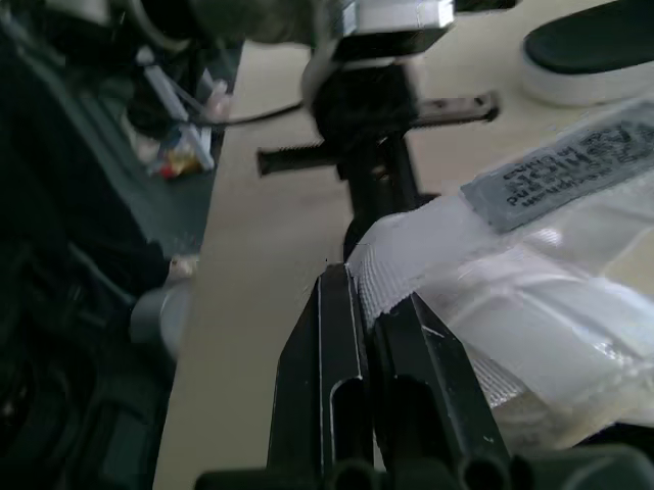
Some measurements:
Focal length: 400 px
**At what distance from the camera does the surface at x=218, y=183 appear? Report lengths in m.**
0.358

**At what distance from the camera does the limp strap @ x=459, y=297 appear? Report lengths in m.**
0.094

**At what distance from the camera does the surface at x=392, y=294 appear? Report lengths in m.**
0.074

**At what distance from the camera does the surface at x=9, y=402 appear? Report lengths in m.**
0.249

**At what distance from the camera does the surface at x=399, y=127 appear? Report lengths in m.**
0.172

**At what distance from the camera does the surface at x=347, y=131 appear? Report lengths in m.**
0.172

